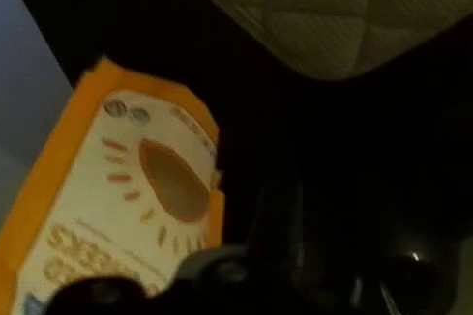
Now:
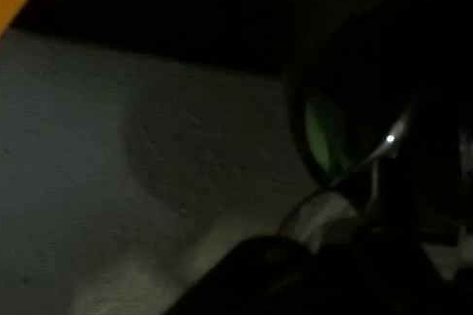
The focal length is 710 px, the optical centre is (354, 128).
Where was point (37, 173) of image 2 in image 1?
out of view
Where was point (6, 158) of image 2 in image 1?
out of view
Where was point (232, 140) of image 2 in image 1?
hidden
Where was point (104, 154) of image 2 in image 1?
out of view
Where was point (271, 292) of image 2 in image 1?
on the gripper
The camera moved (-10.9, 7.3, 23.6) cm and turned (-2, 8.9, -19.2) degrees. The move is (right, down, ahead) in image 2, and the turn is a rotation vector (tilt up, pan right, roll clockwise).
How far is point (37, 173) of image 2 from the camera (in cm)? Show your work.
Same point in image 1: out of view, so can't triangulate
Estimated depth ≈ 24.7 cm
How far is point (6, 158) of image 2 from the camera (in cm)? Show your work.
Same point in image 1: out of view, so can't triangulate
Estimated depth ≈ 24.9 cm
